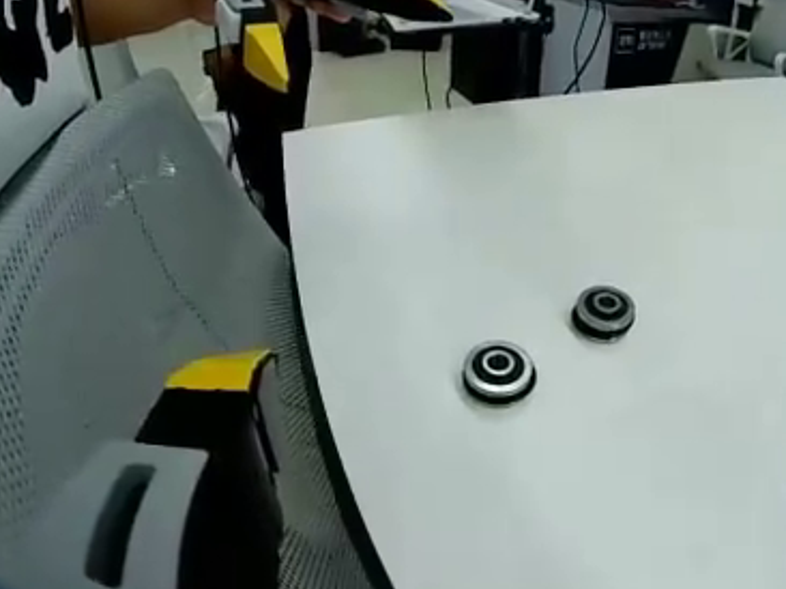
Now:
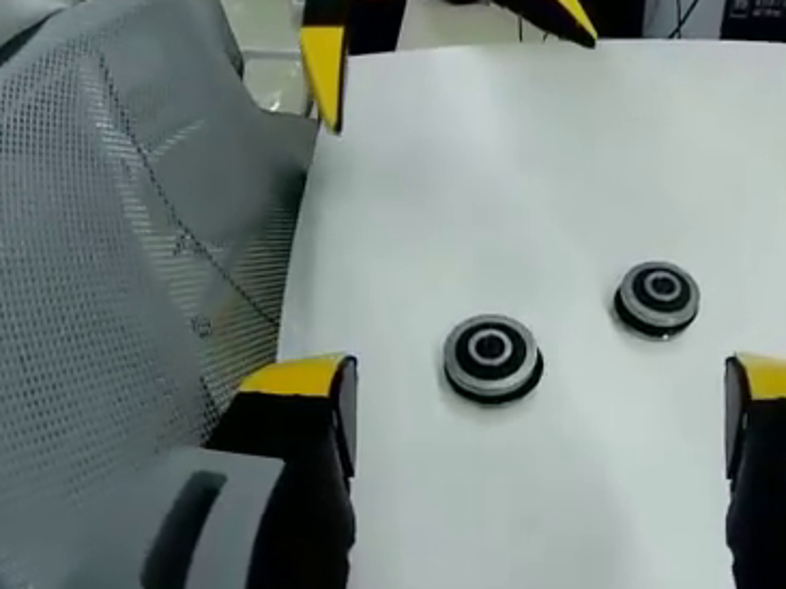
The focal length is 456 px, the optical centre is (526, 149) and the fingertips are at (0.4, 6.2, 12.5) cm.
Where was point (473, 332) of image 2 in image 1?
[483, 353]
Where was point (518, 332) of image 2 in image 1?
[515, 350]
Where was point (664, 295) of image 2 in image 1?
[609, 309]
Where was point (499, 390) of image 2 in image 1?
[507, 392]
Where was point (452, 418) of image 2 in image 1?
[472, 418]
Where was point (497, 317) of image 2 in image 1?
[497, 341]
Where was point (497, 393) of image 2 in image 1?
[506, 395]
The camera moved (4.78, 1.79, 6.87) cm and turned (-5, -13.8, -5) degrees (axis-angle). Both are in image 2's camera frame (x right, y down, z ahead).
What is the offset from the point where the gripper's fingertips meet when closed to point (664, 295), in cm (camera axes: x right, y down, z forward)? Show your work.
Match in image 1: (609, 309)
Lens distortion: too large to triangulate
Depth ≈ 21.2 cm
Right of the camera ≈ 6.9 cm
Down from the camera ≈ 7.3 cm
From the fingertips = (right, down, depth) - fingertips = (6.9, 7.3, 21.2) - (0.4, 6.2, 12.5) = (6.5, 1.1, 8.7) cm
If I closed now, would that point be between the fingertips? no
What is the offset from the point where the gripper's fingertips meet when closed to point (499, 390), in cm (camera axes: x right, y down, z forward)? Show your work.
Match in image 1: (507, 392)
Lens distortion: large, but it mostly cancels out here
Corrected for the turn = (507, 392) rotated by (5, 13.8, 5) degrees = (597, 348)
Disparity in x = 597 - 499 = 98 px
Pixels from centre = 597 - 526 = 71 px
Depth = (focal length * move right - pixels from centre * move ahead) / disparity = (456 * 4.78 - 71 * 6.87) / 98 = (2179.68 - 487.77) / 98 = 1691.91 / 98 = 17.3 cm
Right of the camera ≈ -1.2 cm
Down from the camera ≈ 10.2 cm
From the fingertips = (right, down, depth) - fingertips = (-1.2, 10.2, 17.3) - (0.4, 6.2, 12.5) = (-1.6, 4.0, 4.8) cm
If I closed now, would that point be between the fingertips? no
